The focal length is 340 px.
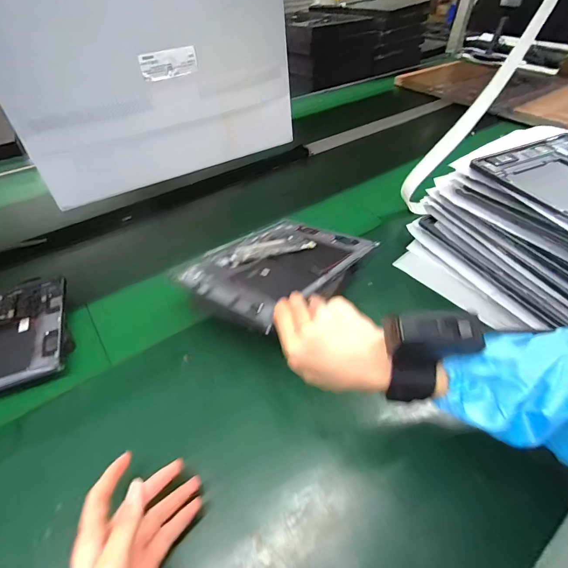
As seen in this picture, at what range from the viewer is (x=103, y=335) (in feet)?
1.460

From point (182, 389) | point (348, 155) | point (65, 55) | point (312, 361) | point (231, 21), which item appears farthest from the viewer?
point (348, 155)

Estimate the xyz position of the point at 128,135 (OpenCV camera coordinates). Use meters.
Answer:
(-0.253, -0.244, 0.536)

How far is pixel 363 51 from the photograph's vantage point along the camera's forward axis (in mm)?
1167

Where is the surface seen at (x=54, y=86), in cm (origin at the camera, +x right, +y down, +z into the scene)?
(-31.8, -27.4, 45.0)

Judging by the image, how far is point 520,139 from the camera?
0.507 meters

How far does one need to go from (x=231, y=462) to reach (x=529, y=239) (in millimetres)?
411

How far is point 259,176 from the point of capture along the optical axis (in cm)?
79.5

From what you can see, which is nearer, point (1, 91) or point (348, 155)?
point (1, 91)

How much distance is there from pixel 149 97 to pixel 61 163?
0.171 metres

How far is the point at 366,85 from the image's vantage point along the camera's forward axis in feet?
3.756

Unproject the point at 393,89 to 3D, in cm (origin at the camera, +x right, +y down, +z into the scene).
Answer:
(37.6, -67.2, 113.9)

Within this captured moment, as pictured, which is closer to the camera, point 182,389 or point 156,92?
point 182,389

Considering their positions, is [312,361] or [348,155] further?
[348,155]

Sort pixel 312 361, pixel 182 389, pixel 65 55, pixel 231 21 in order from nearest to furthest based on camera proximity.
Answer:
pixel 312 361
pixel 182 389
pixel 65 55
pixel 231 21

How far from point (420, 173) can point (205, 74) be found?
15.51 inches

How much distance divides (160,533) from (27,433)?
0.614ft

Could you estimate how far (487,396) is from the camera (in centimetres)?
25.8

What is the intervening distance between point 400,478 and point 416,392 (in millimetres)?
114

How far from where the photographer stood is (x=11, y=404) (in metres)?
0.365

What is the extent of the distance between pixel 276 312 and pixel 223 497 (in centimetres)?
17.9

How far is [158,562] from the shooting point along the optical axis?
266 mm

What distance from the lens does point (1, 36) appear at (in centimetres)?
39.0
